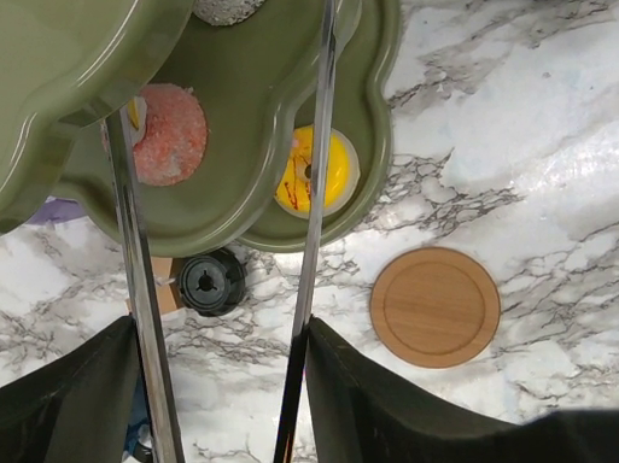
- Is the breadth of the pink doughnut near 170,151 smaller than 6 cm?
- Yep
- Tell me the distance from the camera to the pink doughnut near 170,151. Roughly is fine.
- 24 cm
- Longest side of the pink doughnut near 170,151 — how long? Roughly is fine.
- 5 cm
